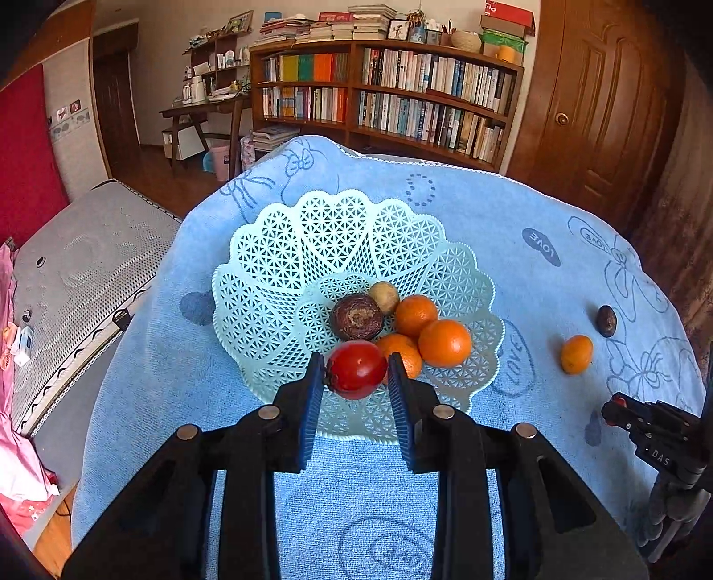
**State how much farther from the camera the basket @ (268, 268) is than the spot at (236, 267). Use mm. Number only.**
31

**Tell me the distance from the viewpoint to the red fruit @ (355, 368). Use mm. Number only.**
111

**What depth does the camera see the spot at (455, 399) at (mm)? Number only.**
163

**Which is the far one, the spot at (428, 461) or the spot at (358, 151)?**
spot at (358, 151)

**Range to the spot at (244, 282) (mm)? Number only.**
196

